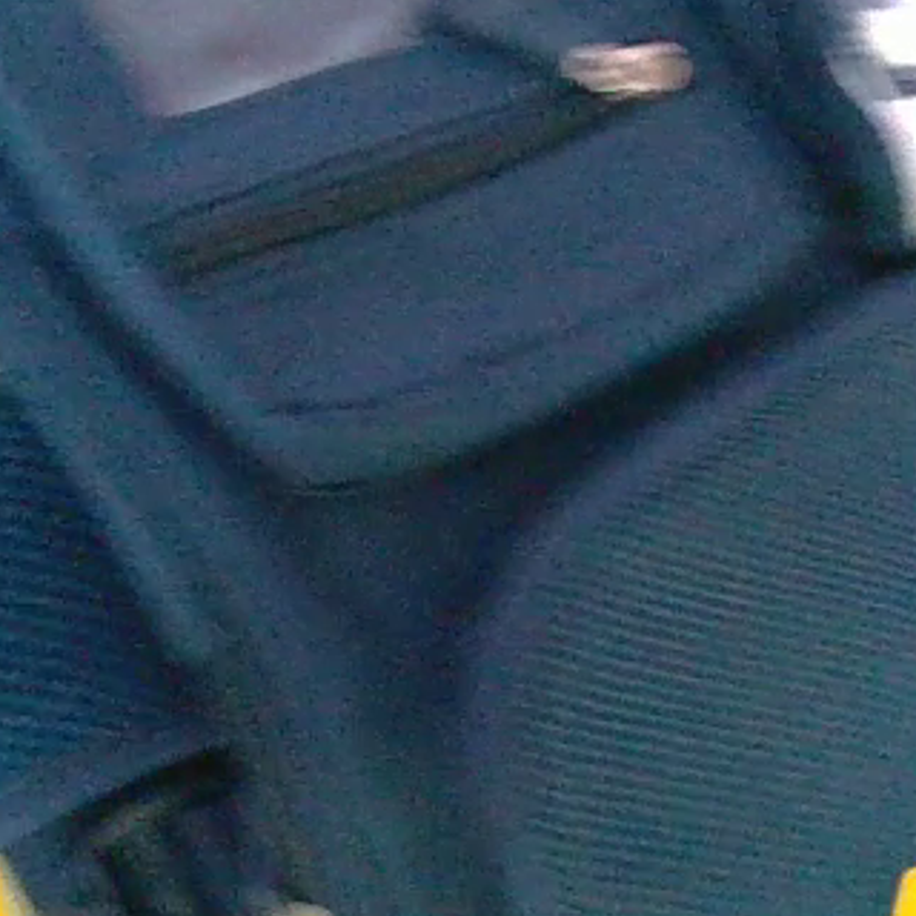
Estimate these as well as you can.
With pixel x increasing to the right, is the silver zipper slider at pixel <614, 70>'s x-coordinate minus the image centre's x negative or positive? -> positive
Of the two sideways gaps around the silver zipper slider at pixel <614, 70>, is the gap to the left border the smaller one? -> no
